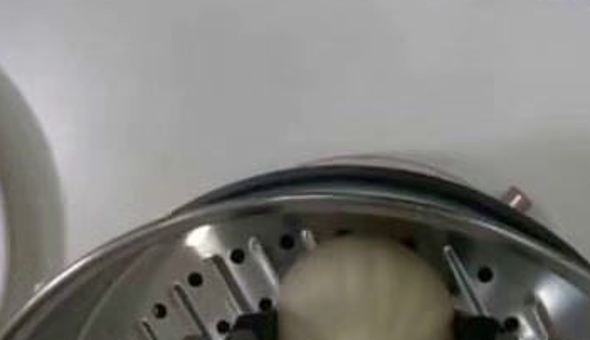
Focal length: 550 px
**Question:** Pixel [555, 260] or pixel [347, 154], farther from camera? Answer in a sentence.
**Answer:** The more distant is pixel [347, 154].

**Question:** 18 cm: is pixel [150, 174] farther than that from the camera?
**Answer:** yes

**Question:** Please report the distance between the lens and pixel [217, 83]. I need it in centimeters. Answer in a sentence.
**Answer:** The depth is 38.9 cm.

**Question:** What's the distance to pixel [409, 9] from the camera position? I need it in centimeters. Tell me briefly.
**Answer:** About 36.4 cm from the camera.

